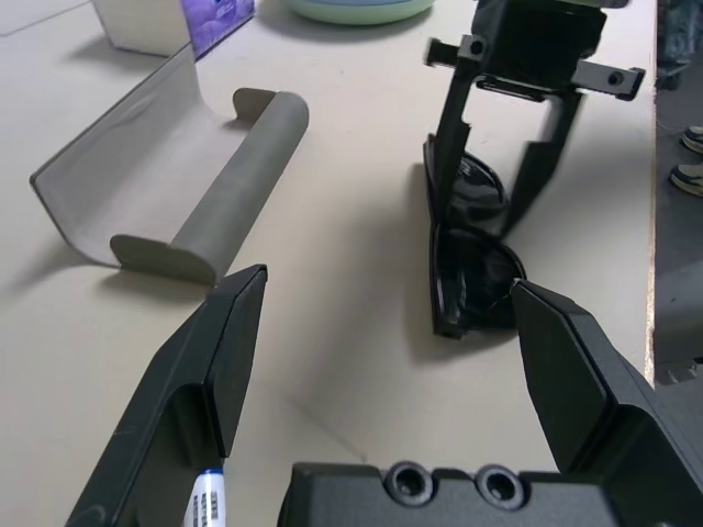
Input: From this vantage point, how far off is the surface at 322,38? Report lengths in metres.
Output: 0.436 metres.
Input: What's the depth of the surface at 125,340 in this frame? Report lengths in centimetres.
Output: 20.6 centimetres.
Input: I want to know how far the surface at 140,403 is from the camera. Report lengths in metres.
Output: 0.075 metres.
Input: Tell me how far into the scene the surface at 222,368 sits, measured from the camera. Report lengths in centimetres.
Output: 8.9 centimetres.
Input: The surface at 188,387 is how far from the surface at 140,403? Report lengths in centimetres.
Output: 0.8 centimetres.
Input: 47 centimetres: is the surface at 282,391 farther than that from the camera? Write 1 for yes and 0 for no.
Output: 0
